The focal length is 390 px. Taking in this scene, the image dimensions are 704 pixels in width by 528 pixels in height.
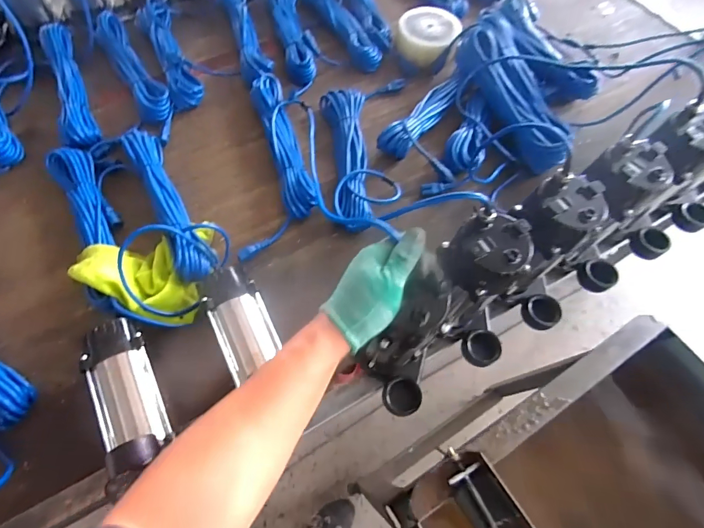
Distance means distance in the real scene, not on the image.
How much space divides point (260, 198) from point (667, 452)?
0.90 meters

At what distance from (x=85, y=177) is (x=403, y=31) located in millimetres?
762

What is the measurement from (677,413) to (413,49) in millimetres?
944

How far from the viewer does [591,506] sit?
2.800ft

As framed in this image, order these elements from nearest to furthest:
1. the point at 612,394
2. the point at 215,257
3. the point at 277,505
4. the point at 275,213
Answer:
the point at 215,257 → the point at 275,213 → the point at 612,394 → the point at 277,505

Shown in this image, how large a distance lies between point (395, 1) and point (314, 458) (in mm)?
1359

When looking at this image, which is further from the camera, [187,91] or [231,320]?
[187,91]

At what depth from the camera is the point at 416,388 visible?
23.55 inches

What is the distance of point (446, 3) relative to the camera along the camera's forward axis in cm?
102.8

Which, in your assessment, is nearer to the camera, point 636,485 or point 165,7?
point 636,485

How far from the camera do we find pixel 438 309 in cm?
44.7

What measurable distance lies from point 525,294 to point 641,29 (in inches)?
34.28

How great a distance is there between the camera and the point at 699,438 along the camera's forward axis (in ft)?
2.63

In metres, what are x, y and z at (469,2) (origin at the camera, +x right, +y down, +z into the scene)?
(0.295, -0.671, 1.035)

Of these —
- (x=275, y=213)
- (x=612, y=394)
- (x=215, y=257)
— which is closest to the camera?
(x=215, y=257)

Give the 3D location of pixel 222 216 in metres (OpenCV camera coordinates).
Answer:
(-0.251, -0.090, 0.737)

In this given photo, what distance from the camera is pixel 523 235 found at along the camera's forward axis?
1.633ft

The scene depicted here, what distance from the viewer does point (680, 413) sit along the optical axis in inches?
32.07

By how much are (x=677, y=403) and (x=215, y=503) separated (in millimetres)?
901

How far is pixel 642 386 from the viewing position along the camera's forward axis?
0.86 meters

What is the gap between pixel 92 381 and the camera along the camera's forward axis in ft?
1.68

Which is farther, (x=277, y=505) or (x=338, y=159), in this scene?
(x=277, y=505)

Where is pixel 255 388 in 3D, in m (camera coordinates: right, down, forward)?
(-0.089, 0.113, 0.354)
